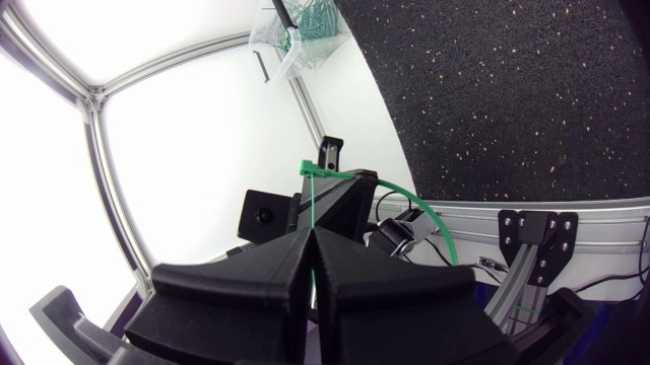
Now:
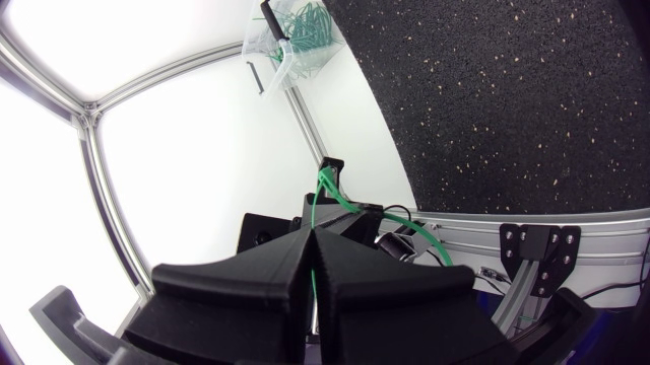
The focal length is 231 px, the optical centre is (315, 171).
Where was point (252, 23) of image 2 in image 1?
[260, 13]
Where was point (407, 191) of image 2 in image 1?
[408, 179]
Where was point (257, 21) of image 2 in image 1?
[265, 11]
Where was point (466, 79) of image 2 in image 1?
[466, 69]
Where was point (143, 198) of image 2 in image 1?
[145, 182]
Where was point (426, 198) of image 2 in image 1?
[426, 186]
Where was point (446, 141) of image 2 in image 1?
[446, 129]
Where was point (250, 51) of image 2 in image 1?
[256, 41]
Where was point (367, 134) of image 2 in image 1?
[369, 123]
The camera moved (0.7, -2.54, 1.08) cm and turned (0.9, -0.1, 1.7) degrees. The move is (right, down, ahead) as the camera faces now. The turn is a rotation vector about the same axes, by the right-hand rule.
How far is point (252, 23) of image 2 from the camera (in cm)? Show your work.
In image 1: (260, 13)
Lens distortion: too large to triangulate
Depth ≈ 47.1 cm
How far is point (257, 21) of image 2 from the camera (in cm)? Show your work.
In image 1: (265, 11)
Lens distortion: too large to triangulate
Depth ≈ 46.8 cm
